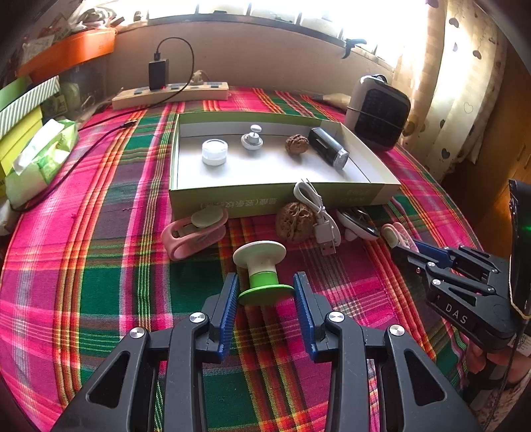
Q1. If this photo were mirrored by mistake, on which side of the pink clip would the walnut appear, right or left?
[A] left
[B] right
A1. A

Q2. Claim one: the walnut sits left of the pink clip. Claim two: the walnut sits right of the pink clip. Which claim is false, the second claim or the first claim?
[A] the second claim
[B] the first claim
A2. B

